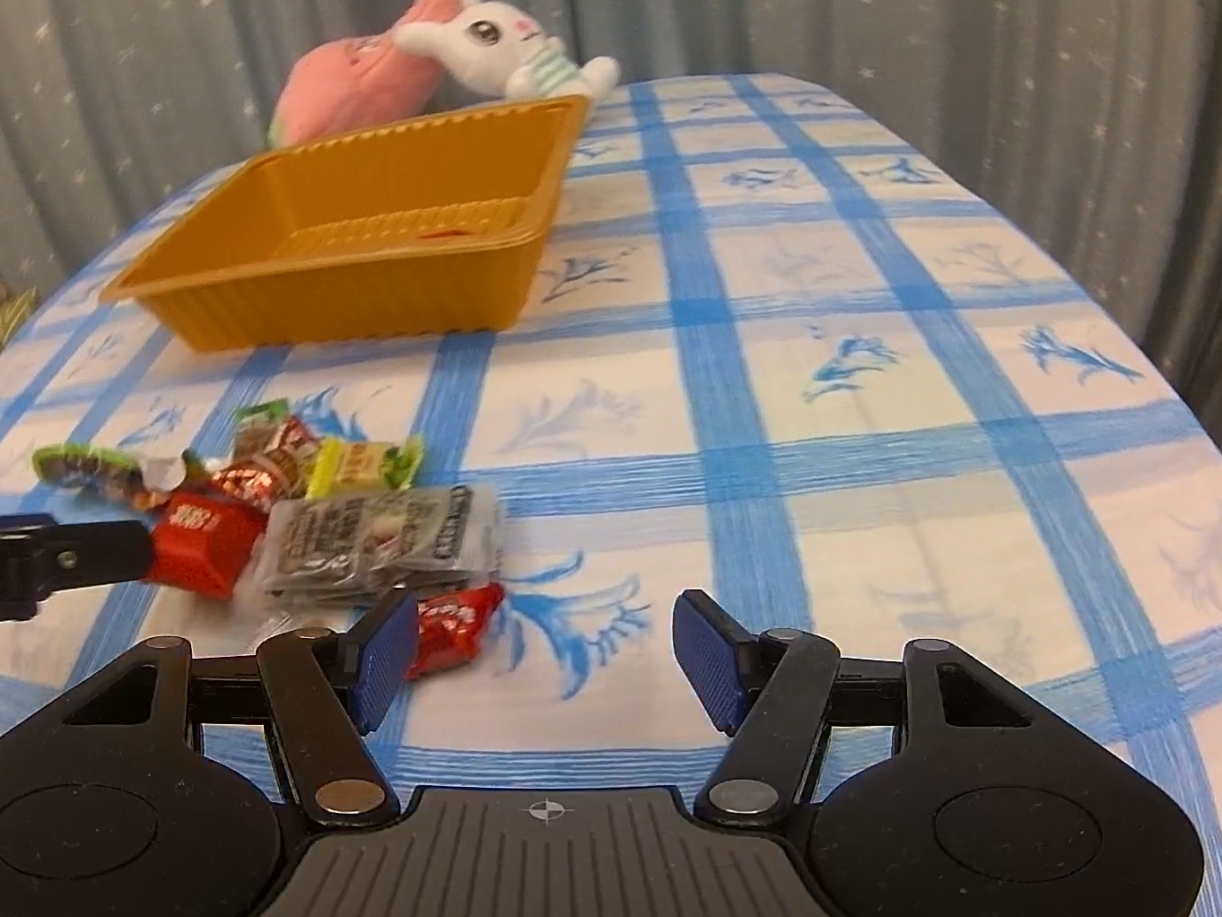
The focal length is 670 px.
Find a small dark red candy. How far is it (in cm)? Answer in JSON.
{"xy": [449, 621], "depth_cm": 17.9}
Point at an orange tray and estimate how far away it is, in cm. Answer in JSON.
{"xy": [250, 273], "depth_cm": 29.3}
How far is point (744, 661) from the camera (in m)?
0.09
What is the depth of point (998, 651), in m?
0.15
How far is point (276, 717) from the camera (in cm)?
7.0
